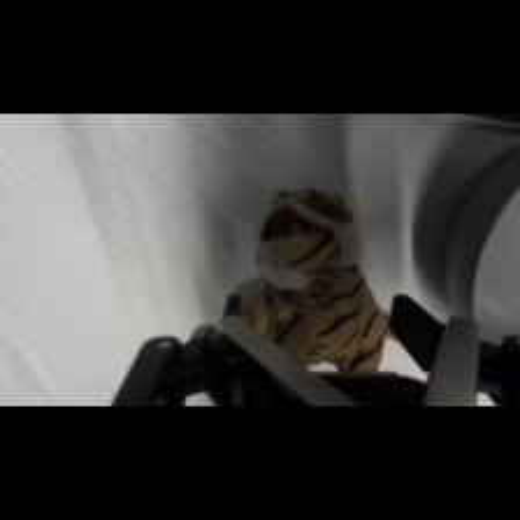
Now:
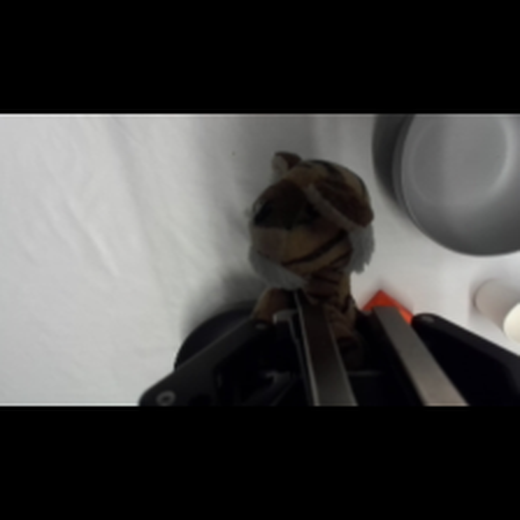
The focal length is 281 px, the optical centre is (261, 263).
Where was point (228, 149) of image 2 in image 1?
[207, 237]
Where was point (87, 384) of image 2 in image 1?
out of view
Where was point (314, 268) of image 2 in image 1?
moved
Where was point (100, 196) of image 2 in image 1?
[30, 299]
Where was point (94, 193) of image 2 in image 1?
[19, 297]
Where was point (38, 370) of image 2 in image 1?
out of view
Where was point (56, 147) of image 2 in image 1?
out of view
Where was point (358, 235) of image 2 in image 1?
moved
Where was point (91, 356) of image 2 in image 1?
out of view
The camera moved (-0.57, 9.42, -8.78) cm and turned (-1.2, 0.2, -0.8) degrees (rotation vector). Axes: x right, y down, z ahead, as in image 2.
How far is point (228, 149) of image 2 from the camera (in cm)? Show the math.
Match in image 1: (207, 237)
Lens distortion: small
With the camera's turn undone = (207, 237) rotated by (1.2, -0.2, 0.8) degrees = (206, 230)
Disparity in y = 230 − 149 = 81 px
Pixels from centre = 230 − 263 = -33 px
Depth = (focal length × move down − pixels from centre × move ahead) / disparity = (281 × 9.42 − (-33) × (-8.78)) / 81 = (2647.02 − 289.74) / 81 = 2357.28 / 81 = 29.1 cm
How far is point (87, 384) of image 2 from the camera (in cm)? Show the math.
Match in image 1: out of view, so can't triangulate
Estimated depth ≈ 37.5 cm
